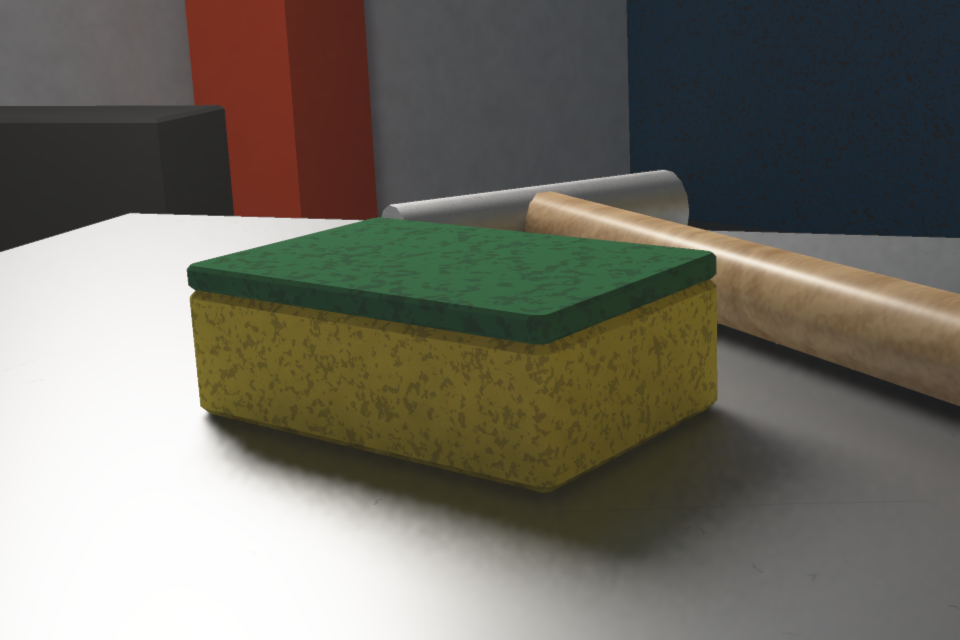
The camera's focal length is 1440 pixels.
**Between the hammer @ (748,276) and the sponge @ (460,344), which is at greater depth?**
the hammer

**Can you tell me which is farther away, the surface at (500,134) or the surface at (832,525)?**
the surface at (500,134)

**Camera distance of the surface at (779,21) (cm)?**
384.5 cm

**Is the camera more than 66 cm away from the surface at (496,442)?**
no

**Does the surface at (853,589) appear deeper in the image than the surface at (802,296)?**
no

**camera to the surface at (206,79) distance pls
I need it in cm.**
310.5 cm

